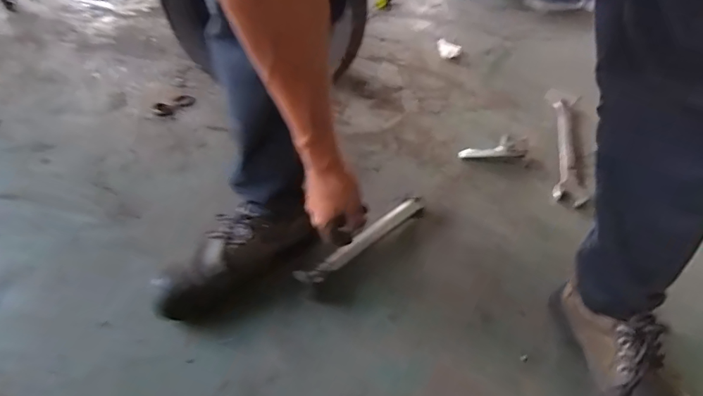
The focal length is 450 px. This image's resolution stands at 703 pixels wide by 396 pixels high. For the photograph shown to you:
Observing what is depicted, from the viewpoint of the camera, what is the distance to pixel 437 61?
127.5cm

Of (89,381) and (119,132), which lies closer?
(89,381)

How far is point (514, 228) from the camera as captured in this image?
83.9 centimetres

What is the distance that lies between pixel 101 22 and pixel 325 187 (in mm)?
1174

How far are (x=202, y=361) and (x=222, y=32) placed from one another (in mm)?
431

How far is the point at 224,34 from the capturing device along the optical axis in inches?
18.31

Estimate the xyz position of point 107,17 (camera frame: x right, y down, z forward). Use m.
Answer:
(-0.728, -0.537, 1.335)

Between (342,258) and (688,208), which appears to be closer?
(688,208)

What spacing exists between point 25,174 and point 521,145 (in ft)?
3.29

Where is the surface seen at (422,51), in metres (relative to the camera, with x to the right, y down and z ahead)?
(0.210, -0.432, 1.316)

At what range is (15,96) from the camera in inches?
40.72

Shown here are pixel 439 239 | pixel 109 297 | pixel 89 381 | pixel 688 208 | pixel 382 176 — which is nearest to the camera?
pixel 688 208

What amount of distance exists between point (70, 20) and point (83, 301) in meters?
0.98

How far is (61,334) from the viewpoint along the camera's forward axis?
0.65 meters

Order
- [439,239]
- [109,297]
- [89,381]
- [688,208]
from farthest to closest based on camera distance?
[439,239]
[109,297]
[89,381]
[688,208]

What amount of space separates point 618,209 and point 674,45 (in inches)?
7.29

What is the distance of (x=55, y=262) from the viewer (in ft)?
2.37

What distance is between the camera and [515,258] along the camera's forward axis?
0.79 m

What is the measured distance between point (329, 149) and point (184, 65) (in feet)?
2.89

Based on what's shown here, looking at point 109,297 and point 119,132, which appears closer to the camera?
point 109,297

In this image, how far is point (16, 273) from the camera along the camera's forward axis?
0.70 m

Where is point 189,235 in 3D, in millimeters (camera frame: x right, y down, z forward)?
(-274, 64, 756)

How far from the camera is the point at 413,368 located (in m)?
0.64
